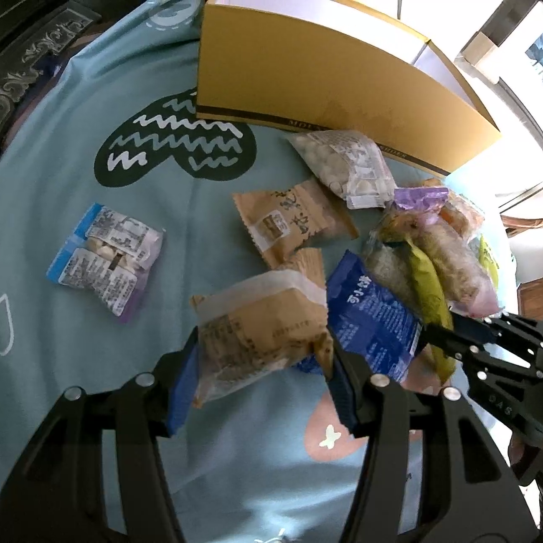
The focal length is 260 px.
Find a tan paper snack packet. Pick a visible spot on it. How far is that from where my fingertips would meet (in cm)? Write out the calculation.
Where the fingertips would meet: pixel (259, 333), depth ≈ 13.1 cm
Tan paper snack packet: pixel (261, 326), depth ≈ 9.5 cm
Forward = object depth - fingertip depth = 9.5 - 13.1 = -3.6 cm
Right of the fingertips ≈ 0.1 cm
Down from the fingertips ≈ -1.2 cm
Straight-line distance = √(forward² + right² + down²) = √((-3.6)² + 0.1² + (-1.2)²) = 3.8 cm
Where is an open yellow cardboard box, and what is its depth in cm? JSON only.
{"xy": [324, 79], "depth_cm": 16.5}
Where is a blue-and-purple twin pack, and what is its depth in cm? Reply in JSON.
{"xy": [107, 259], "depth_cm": 15.2}
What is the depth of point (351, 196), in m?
0.163
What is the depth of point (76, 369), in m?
0.136
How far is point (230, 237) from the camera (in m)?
0.187
